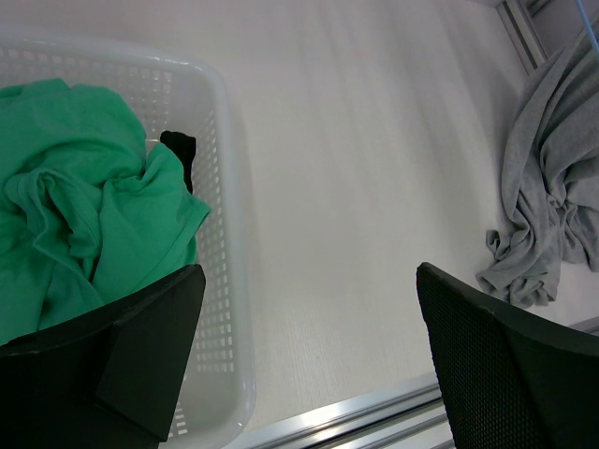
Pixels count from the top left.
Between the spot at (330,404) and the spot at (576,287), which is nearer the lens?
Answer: spot at (330,404)
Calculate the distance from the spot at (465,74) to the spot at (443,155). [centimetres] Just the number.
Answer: 22.2
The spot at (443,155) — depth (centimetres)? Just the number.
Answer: 60.7
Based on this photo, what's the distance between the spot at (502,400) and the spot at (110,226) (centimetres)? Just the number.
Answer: 24.8
